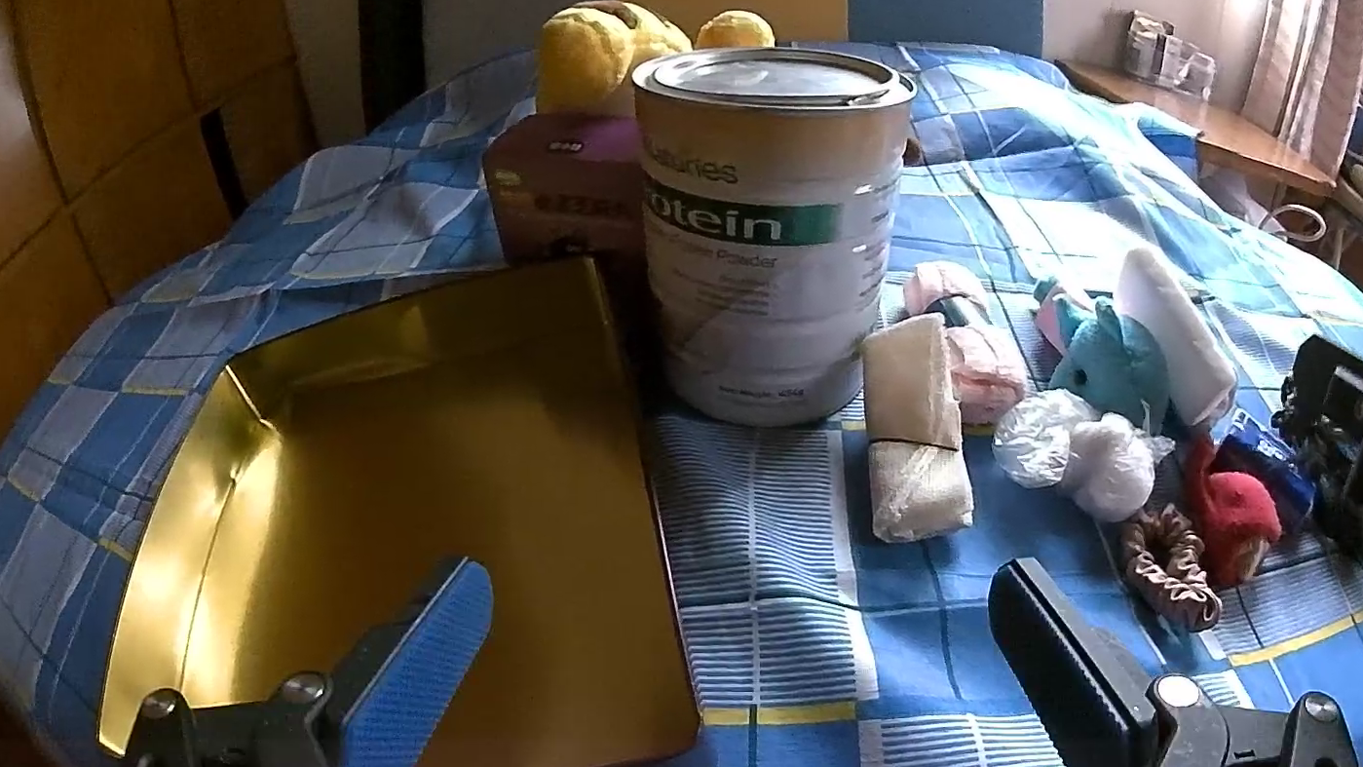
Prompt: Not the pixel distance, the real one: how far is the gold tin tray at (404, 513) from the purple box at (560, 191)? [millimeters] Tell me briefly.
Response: Around 188 mm.

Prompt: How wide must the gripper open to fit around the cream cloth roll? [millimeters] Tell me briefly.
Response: Roughly 43 mm.

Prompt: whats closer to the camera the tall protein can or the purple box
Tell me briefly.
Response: The tall protein can.

